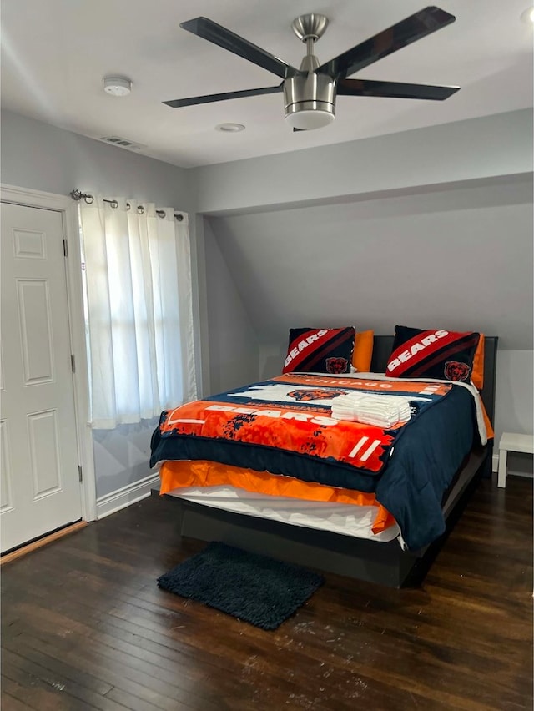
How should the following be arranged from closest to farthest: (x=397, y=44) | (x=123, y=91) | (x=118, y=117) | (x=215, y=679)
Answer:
(x=397, y=44), (x=215, y=679), (x=123, y=91), (x=118, y=117)

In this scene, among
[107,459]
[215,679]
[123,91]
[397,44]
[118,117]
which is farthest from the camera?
[107,459]

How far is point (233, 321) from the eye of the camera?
484 cm

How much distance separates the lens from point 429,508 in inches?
89.2

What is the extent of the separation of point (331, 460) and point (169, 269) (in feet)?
6.90

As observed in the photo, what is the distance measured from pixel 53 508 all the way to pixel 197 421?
3.73 feet

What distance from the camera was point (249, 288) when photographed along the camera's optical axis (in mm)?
4781

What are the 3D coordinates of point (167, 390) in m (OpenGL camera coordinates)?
(-0.75, -0.26, -3.89)

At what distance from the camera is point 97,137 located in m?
3.30

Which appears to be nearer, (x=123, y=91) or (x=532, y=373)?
(x=123, y=91)

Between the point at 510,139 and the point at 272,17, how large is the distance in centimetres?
178

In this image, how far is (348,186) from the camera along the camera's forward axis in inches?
141

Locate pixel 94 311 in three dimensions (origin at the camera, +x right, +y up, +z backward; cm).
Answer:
(-109, 28, -328)

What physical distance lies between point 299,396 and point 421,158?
1705mm

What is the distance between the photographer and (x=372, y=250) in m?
3.98

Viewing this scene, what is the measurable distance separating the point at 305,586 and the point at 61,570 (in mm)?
1305

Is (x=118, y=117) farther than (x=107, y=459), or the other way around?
(x=107, y=459)

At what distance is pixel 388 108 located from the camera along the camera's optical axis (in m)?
2.90

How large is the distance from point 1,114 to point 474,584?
3396mm

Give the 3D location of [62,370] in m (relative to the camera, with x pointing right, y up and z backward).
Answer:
(-1.25, -0.09, -3.18)

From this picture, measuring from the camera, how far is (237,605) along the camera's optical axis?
2.35m

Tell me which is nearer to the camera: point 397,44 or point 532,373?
point 397,44

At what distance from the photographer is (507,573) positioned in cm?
258
